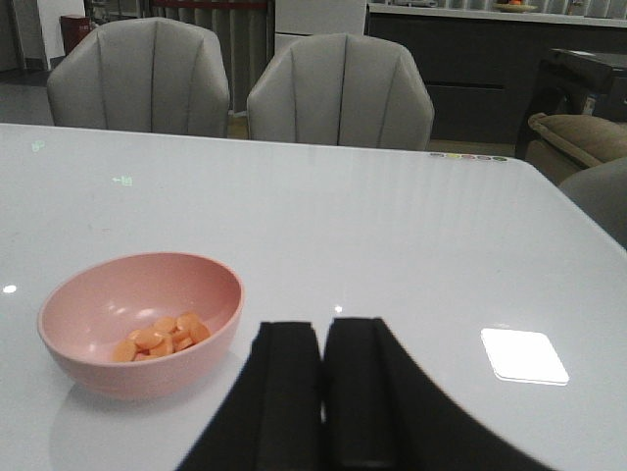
Q: How far is the fingertip position from the bowl at (x=119, y=296)? Tell me briefly.
A: Estimated at 29.7 centimetres.
